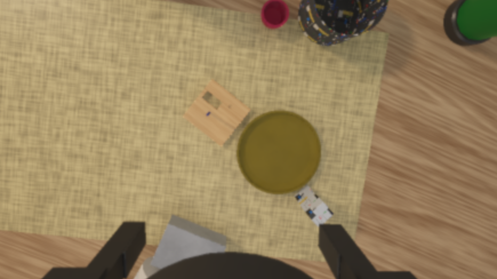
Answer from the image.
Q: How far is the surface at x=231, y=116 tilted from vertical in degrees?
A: 90°
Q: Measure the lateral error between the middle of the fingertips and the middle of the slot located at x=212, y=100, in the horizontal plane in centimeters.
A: 6.8 centimetres
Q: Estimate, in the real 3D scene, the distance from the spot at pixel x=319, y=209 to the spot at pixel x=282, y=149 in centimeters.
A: 12.0 centimetres
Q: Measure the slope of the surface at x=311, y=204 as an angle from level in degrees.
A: 89°
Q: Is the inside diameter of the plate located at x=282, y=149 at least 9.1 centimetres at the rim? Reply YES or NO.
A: YES
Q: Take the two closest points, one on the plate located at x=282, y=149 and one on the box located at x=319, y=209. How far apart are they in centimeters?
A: 0.8 centimetres
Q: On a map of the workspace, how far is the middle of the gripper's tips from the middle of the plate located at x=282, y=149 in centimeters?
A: 10.0 centimetres
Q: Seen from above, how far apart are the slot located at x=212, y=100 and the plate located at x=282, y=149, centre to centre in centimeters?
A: 15.3 centimetres
